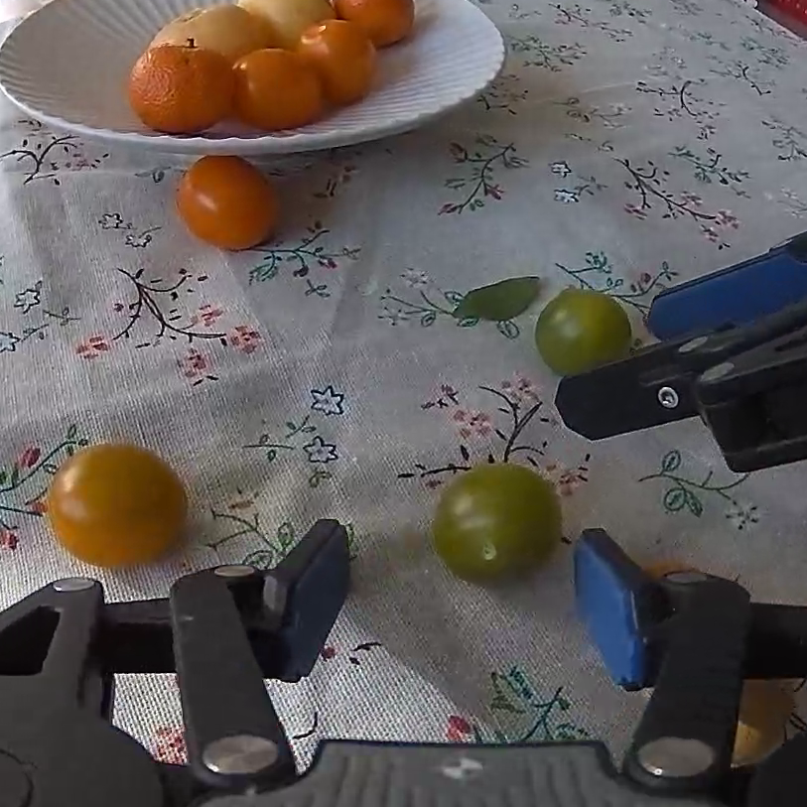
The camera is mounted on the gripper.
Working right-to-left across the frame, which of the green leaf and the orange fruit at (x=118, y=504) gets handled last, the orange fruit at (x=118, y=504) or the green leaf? the orange fruit
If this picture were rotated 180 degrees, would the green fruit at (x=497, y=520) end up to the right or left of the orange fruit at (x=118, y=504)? left
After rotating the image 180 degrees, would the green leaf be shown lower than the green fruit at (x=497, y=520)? yes
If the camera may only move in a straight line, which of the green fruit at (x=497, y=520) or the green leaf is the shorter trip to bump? the green fruit
